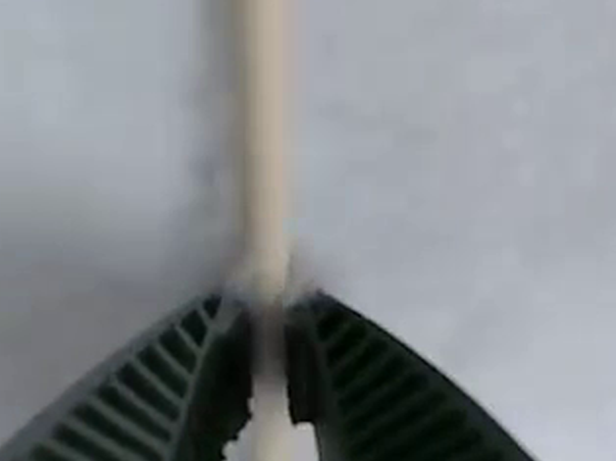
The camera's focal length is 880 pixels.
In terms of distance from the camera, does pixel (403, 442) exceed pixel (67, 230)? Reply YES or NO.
NO.
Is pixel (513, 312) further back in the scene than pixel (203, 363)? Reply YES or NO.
YES.
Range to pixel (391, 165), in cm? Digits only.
12.2
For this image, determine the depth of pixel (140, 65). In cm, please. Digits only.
11.5
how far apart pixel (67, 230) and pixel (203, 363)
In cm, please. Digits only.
3.1
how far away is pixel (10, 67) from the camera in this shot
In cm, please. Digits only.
11.4
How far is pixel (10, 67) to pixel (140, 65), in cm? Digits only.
1.7
